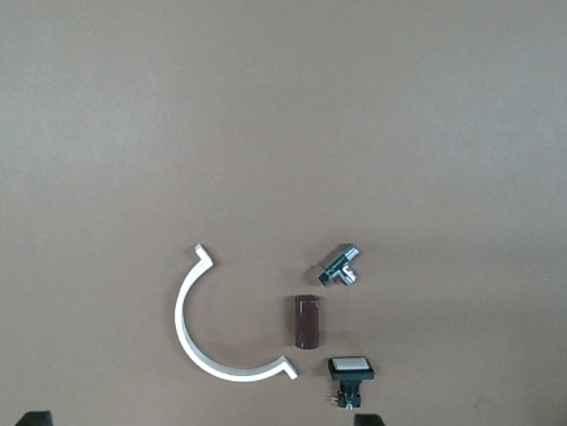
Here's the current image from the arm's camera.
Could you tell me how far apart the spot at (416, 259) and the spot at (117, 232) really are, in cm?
Between the spot at (416, 259) and the spot at (117, 232), the distance is 36.5cm.

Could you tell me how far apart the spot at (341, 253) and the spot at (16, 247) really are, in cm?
Between the spot at (341, 253) and the spot at (16, 247), the distance is 39.3cm.

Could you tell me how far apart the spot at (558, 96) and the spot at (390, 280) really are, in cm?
Between the spot at (558, 96) and the spot at (390, 280), the distance is 29.2cm.

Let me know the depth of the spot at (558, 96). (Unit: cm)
The spot at (558, 96) sits 64.2cm from the camera.

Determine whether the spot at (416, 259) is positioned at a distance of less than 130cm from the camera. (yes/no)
yes

